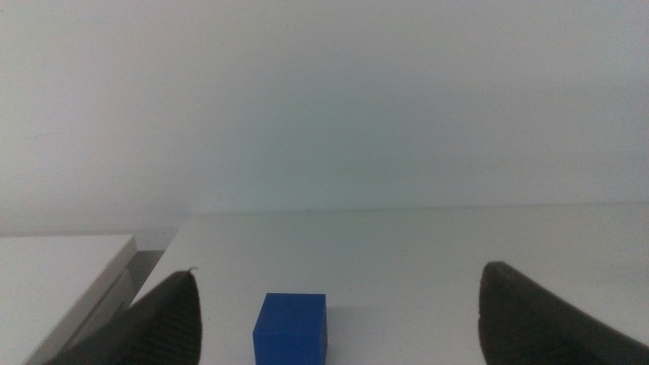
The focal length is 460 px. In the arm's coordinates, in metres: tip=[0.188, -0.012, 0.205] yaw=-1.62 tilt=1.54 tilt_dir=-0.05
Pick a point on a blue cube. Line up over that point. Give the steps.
Blue cube: pixel (289, 334)
Going straight down, the gripper lands: below the image
Error right in the image ~ -0.027 m
Error up in the image ~ 0.166 m
Image right, in the arm's axes = (cos(yaw), sin(yaw)) = (cos(-1.62), sin(-1.62)) = (-0.049, -0.999)
Image up, in the arm's axes = (-sin(yaw), cos(yaw)) = (0.999, -0.049)
Move = error right * image right + error up * image up = -0.027 * (-0.049, -0.999) + 0.166 * (0.999, -0.049) = (0.167, 0.019) m
Goal = tip + move = (0.188, -0.012) + (0.167, 0.019) = (0.355, 0.007) m
Length of the move = sqrt(0.167**2 + 0.019**2) = 0.168 m
Lined up already (within 0.02 m)? 0.168 >= 0.02, so no
